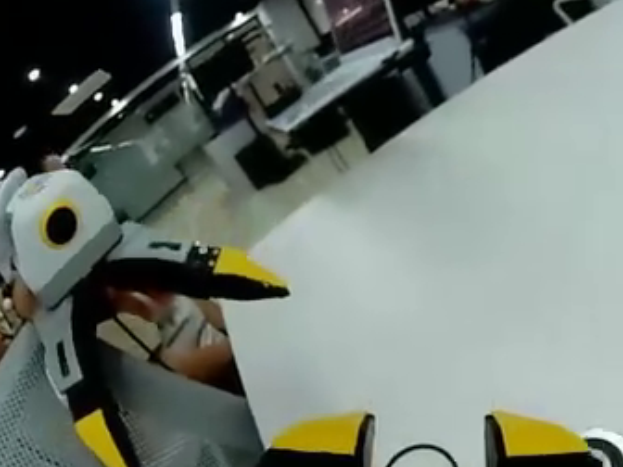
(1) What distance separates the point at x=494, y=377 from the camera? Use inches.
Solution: Estimated at 7 inches.
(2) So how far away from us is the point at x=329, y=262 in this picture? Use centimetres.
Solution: Approximately 40 centimetres.
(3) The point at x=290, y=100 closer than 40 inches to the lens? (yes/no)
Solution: yes
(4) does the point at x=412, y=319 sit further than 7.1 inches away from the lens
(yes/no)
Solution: yes
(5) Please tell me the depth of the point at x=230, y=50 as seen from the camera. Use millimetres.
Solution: It's 3392 millimetres away.
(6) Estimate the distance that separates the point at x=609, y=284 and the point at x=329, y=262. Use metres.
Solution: Around 0.27 metres, point to point.
